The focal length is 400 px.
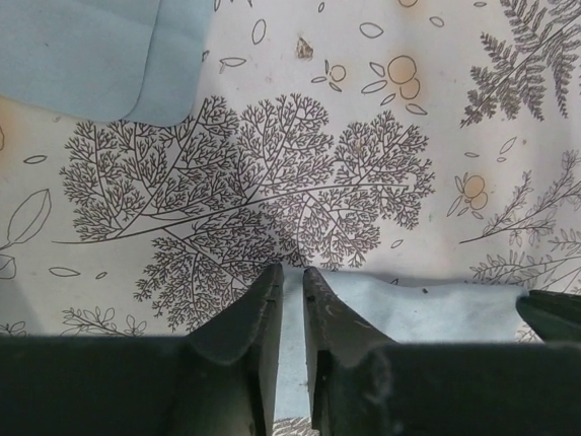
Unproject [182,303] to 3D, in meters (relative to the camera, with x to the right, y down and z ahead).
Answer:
(-0.040, 0.032, 0.146)

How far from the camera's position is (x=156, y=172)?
12.9 cm

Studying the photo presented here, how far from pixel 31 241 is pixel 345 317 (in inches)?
3.98

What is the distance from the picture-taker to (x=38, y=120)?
116 millimetres

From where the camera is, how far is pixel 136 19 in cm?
11.3

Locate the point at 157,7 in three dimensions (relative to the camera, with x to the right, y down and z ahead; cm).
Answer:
(-3.8, -6.0, 11.4)

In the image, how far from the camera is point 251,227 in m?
0.144

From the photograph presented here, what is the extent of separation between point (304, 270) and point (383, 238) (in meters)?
0.035

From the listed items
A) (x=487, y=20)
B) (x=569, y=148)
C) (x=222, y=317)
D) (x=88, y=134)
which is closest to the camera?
(x=222, y=317)

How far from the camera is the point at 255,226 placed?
0.144 meters

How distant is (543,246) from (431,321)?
0.067 meters

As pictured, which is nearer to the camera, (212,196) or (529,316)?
(212,196)

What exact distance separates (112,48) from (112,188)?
0.137 feet

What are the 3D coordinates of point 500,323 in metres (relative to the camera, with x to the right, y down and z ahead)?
(0.105, 0.053, 0.194)

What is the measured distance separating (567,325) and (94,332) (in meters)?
0.185

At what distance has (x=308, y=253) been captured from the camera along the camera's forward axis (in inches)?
6.05

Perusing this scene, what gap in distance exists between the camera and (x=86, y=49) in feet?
0.369

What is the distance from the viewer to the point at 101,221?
12.9 centimetres

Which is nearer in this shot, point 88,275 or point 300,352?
point 88,275

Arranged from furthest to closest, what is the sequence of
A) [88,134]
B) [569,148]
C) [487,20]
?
1. [569,148]
2. [487,20]
3. [88,134]

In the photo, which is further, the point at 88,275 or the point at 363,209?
the point at 363,209

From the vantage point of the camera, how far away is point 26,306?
0.131m
